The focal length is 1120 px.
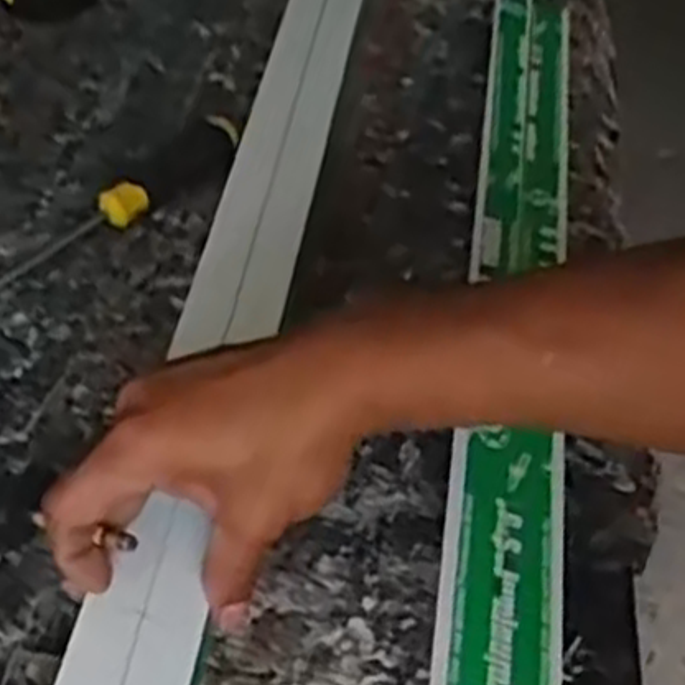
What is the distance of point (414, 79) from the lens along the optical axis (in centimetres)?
81.8

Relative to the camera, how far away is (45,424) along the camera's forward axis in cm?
55.2

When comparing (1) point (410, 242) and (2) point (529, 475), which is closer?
(2) point (529, 475)

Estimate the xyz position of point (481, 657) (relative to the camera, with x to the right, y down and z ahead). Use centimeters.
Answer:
(5.5, 12.4, 43.3)

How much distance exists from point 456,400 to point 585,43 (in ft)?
1.726

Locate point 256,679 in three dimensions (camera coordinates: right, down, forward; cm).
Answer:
(-3.5, 13.9, 45.2)

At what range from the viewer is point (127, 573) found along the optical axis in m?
0.439

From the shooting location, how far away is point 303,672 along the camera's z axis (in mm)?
455

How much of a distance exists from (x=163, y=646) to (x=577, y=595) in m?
0.188

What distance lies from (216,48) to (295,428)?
0.471 meters

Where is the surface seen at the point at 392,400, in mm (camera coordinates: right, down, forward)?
(18, 21, 408)

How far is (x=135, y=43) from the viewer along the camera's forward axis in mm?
807

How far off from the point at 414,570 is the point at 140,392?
0.159 metres

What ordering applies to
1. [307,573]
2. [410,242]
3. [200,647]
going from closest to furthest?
[200,647] → [307,573] → [410,242]

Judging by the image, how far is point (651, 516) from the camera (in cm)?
53.9

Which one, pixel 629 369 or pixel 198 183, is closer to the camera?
pixel 629 369

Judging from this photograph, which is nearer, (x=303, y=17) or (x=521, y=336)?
(x=521, y=336)

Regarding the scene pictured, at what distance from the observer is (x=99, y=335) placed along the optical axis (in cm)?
59.7

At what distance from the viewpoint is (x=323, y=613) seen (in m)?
0.479

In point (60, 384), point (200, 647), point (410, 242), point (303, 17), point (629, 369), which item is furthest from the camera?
point (303, 17)

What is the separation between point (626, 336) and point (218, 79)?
18.73 inches

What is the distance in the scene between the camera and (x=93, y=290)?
0.628 meters

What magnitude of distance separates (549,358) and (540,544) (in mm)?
122
